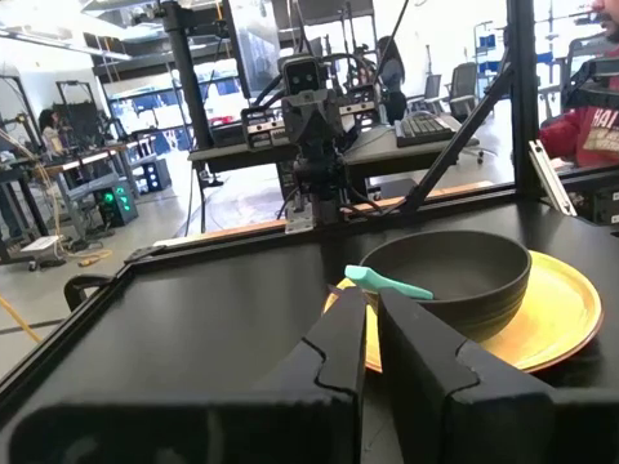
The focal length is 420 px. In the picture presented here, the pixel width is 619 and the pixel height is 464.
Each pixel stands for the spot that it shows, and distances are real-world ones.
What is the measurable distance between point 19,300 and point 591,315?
12.375 ft

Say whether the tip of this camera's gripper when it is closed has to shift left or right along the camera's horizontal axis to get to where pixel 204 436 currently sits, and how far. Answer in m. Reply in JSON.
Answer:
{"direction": "left", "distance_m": 0.026}

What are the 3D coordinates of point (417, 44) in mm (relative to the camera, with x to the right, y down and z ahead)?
(1226, -2134, 4681)

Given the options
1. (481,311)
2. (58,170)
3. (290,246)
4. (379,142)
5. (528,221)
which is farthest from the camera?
(58,170)

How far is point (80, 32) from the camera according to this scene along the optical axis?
4947 millimetres

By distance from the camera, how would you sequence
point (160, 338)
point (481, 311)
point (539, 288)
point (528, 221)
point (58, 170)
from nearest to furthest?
point (481, 311), point (539, 288), point (160, 338), point (528, 221), point (58, 170)

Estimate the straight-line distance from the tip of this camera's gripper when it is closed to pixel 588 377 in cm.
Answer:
30.0

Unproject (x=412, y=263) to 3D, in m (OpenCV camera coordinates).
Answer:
(0.106, 0.032, 0.424)

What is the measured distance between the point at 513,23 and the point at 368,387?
23.82 inches

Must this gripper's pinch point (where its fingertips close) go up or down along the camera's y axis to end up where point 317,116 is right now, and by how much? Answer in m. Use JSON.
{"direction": "up", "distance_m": 0.164}

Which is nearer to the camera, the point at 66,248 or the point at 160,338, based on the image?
the point at 160,338

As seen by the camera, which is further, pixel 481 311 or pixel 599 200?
pixel 599 200

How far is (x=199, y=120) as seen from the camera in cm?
117.4

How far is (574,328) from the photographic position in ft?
1.113

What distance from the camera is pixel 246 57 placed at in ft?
3.745

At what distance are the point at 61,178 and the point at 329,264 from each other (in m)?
4.280

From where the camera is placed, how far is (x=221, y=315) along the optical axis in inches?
21.40

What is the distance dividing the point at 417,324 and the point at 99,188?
5090mm

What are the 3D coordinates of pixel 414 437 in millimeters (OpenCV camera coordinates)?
(19, 38, 74)

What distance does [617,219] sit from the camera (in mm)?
736

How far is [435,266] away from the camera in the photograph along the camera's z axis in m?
0.423

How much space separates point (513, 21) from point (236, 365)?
64.4 centimetres

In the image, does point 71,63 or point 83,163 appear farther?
point 71,63

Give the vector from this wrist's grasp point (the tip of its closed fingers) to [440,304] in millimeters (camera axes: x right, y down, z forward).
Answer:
(79, 33, 192)

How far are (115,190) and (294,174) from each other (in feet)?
14.863

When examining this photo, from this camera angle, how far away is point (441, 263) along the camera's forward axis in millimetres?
423

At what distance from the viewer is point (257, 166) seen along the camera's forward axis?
117.3 cm
